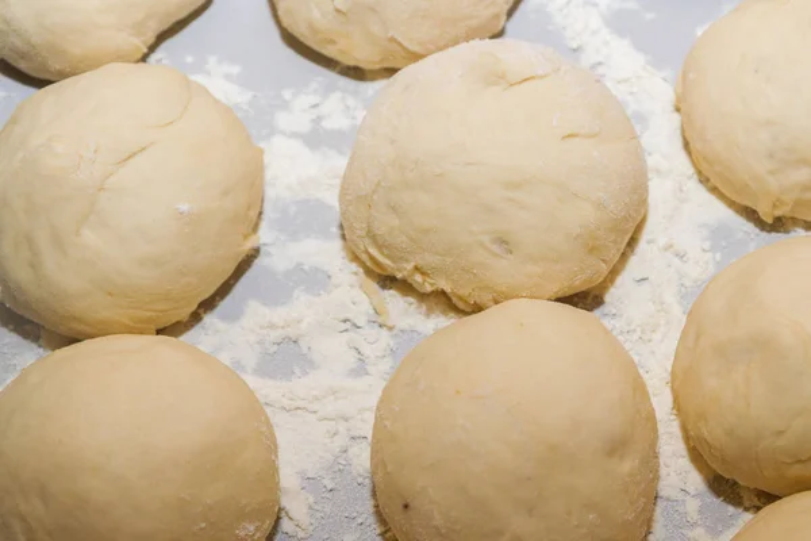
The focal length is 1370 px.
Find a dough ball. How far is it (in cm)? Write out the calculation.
Location: (495, 176)
Edge pixels: (343, 184), (644, 168)
Size in the image = √((644 − 343)² + (184 − 168)²) = 301 px
Physical size ≈ 10.8 cm
Distance from the camera = focal length × physical size ÷ size in the image = 1370 × 10.8 ÷ 301 = 49.2 cm
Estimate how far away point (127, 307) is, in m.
0.493
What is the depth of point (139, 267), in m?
0.487
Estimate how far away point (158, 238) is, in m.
0.487
